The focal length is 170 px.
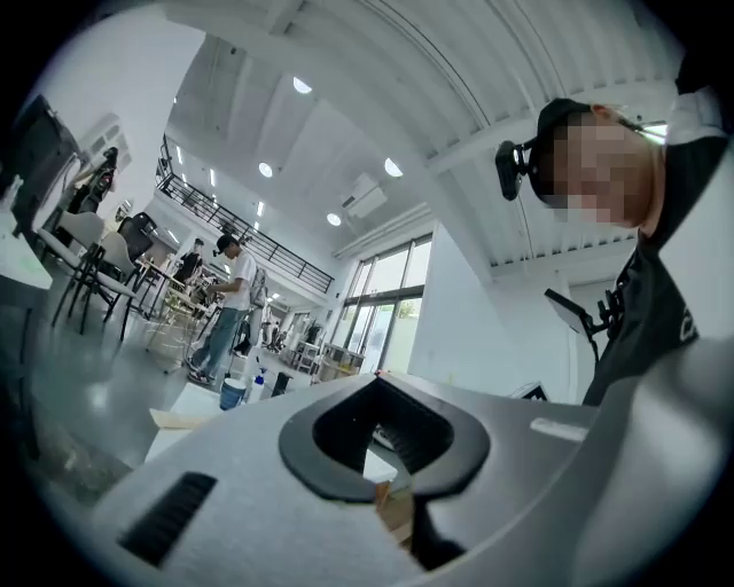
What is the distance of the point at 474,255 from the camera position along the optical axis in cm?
206.8

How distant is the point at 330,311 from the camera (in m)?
6.122

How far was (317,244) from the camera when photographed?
23.560 feet

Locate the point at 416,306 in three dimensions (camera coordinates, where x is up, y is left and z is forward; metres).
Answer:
(-0.409, -0.960, 3.791)

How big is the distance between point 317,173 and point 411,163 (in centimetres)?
516.7

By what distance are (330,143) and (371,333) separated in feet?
18.226

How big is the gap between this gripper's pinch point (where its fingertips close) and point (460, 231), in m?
2.101

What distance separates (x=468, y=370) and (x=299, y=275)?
20.658 ft

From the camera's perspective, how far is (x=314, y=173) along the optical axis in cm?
505.5

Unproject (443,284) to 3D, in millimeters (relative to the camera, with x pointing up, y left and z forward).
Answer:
(69, -1325, 3175)

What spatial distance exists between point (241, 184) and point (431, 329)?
8.291 metres

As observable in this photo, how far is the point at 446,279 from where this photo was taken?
317.6 centimetres

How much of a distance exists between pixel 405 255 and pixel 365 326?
239.2 centimetres

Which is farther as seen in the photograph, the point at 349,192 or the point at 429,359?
the point at 349,192

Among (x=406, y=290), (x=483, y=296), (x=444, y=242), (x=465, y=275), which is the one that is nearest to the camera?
(x=483, y=296)

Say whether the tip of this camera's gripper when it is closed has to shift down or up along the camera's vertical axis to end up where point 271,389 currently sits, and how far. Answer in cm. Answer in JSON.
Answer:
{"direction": "down", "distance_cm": 132.9}

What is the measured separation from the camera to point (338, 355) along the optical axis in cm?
256.9

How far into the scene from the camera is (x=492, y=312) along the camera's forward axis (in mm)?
2254

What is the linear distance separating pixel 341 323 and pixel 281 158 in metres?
6.160

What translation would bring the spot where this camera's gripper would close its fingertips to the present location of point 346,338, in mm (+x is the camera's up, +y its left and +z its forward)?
(-1470, 826, 4946)

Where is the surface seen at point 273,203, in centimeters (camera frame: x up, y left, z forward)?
(343.1, 404.6, 596.7)

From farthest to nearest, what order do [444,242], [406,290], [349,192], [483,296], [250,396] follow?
1. [349,192]
2. [406,290]
3. [444,242]
4. [483,296]
5. [250,396]

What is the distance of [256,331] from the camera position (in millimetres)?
1701

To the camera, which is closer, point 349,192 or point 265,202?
point 349,192

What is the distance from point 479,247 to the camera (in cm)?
209.9

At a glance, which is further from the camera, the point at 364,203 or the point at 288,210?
the point at 288,210

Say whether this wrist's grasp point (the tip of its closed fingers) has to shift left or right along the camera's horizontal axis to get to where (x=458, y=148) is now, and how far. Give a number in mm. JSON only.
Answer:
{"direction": "right", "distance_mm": 708}
